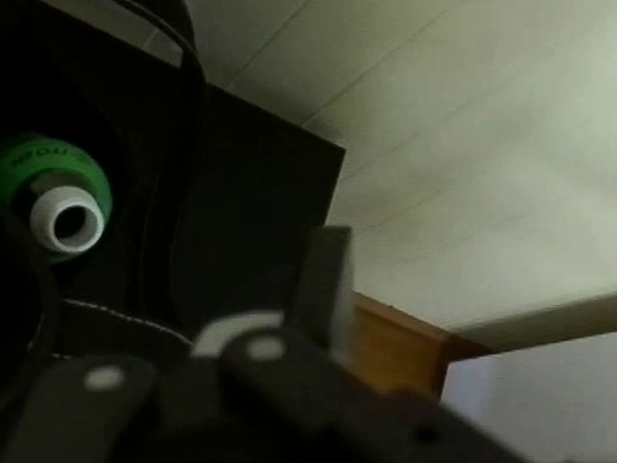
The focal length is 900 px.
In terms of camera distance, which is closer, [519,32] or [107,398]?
[107,398]

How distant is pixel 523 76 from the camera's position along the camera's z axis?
2.346ft

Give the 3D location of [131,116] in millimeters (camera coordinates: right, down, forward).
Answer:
(-146, -97, 770)

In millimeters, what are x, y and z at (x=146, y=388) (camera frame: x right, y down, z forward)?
(-19, 18, 111)

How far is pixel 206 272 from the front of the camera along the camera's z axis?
0.77 meters

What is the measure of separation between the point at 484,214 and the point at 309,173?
0.769ft

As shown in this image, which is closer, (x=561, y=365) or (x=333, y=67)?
(x=333, y=67)

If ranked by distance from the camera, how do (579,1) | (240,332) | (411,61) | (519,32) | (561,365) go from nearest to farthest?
1. (240,332)
2. (579,1)
3. (519,32)
4. (411,61)
5. (561,365)

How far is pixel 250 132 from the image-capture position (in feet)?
2.71

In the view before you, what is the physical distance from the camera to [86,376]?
0.363 ft

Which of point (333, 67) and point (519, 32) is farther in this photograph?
point (333, 67)

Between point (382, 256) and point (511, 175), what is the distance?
333 mm

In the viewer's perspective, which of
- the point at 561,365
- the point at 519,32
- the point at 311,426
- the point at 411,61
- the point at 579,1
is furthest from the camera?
the point at 561,365

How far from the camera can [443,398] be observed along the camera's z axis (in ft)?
4.38

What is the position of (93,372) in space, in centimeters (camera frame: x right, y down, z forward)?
(-2.5, 1.6, 11.1)

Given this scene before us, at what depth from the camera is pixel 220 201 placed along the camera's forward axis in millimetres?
794

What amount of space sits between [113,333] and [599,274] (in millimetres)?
720

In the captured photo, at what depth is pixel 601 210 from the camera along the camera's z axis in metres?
0.88

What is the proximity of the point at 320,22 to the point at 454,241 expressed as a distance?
419mm

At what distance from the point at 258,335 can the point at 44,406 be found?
26mm

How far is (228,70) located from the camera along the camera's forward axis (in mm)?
847

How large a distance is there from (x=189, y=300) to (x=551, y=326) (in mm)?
652

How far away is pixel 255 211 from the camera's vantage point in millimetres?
805
